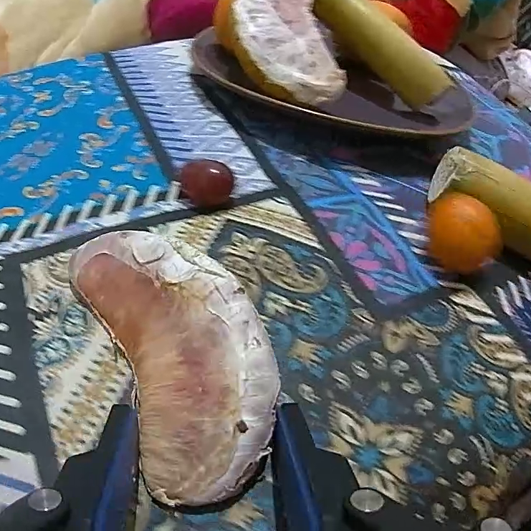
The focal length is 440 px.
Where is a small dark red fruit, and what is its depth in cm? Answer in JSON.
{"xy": [208, 181], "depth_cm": 18.1}
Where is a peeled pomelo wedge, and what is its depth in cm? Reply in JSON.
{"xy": [192, 337], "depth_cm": 11.8}
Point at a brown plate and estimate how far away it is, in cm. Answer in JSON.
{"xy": [367, 107], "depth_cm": 24.4}
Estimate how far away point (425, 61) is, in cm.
21.6
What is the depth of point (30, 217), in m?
0.183
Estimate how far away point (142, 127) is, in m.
0.228
